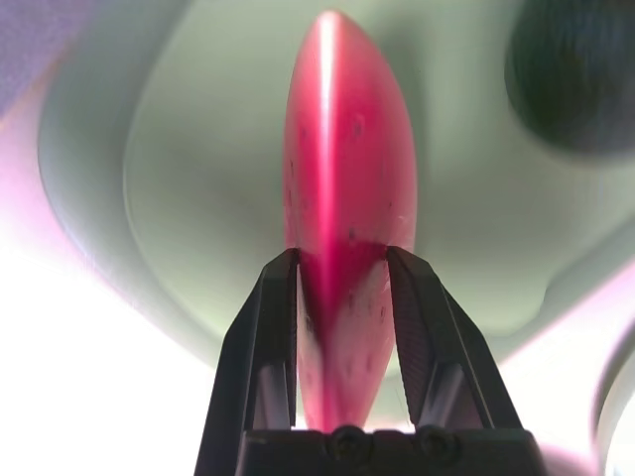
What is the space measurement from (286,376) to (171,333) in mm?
106

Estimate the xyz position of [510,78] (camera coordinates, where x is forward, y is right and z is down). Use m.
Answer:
(0.143, 0.073, -0.059)

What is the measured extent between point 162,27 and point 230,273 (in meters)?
0.093

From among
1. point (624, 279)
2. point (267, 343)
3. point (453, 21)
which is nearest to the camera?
point (267, 343)

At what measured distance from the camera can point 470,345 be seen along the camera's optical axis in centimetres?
8.2

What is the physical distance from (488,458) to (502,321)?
131 mm

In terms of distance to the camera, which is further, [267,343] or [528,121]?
[528,121]

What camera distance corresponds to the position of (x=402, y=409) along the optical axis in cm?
18.3

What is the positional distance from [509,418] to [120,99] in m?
0.149

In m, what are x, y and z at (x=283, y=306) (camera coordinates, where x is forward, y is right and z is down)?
(0.091, -0.007, 0.016)

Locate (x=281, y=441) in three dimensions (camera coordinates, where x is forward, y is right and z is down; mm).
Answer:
(60, -5, 31)

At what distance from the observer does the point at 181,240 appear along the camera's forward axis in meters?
0.155

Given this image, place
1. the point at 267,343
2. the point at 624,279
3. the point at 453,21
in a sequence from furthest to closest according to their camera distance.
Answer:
the point at 624,279, the point at 453,21, the point at 267,343

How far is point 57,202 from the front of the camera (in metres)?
0.149

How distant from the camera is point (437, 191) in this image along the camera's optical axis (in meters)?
0.154

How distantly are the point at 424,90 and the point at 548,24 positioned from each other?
49 millimetres

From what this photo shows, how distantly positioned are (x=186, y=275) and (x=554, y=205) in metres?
0.154

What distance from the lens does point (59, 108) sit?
0.456 ft

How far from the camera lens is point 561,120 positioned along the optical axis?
14.9 centimetres

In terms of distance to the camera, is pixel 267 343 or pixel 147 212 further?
pixel 147 212

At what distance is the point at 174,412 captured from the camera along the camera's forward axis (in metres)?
0.181

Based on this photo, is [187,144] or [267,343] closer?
[267,343]

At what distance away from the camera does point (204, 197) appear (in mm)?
151
